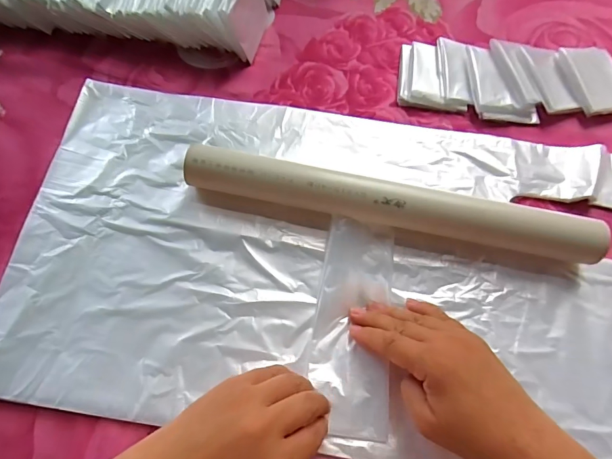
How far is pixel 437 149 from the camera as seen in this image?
1.259ft

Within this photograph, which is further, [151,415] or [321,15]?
[321,15]

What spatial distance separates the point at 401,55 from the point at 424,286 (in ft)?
0.863

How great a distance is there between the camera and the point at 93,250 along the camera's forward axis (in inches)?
13.22

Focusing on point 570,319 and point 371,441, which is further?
point 570,319

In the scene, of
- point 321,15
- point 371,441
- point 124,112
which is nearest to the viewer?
point 371,441

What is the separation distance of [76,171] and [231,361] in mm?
231

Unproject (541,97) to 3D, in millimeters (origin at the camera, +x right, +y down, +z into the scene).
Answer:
(240, -135, 402)

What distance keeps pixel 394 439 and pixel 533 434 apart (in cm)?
9.3

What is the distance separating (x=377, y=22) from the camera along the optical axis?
45.7 cm

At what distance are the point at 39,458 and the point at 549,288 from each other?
427 millimetres

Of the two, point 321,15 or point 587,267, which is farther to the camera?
point 321,15

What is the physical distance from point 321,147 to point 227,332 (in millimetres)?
196

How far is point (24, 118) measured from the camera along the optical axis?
1.260 ft

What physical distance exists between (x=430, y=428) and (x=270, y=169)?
0.741 ft

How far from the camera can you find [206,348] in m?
0.309

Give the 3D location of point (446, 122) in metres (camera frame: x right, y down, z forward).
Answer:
(0.146, -0.111, 0.405)

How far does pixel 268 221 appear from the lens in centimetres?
35.0

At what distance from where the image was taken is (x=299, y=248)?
34.3cm

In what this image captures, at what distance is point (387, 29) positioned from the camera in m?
0.453

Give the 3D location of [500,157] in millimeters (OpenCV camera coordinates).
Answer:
(190, -71, 383)

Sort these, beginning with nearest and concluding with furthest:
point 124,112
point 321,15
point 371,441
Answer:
1. point 371,441
2. point 124,112
3. point 321,15

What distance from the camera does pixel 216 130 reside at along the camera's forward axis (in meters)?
0.382
